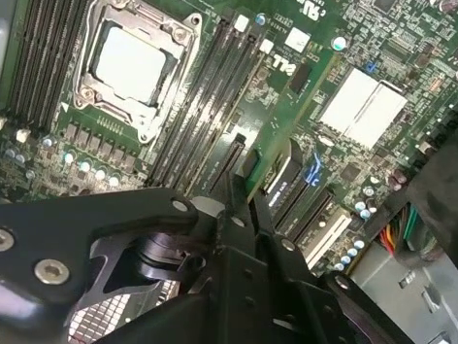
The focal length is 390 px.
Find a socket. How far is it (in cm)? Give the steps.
Pixel: (129, 63)
Edges: (81, 49), (183, 82)
Size in the image = √((183 − 81)² + (82 − 49)²) = 107 px
Real size ≈ 7.7 cm
Distance from the camera = focal length × real size ÷ size in the image = 390 × 7.7 ÷ 107 = 28.1 cm
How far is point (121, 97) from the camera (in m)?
0.286
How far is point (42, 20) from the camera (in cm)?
26.9
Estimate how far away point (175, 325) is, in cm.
8.0
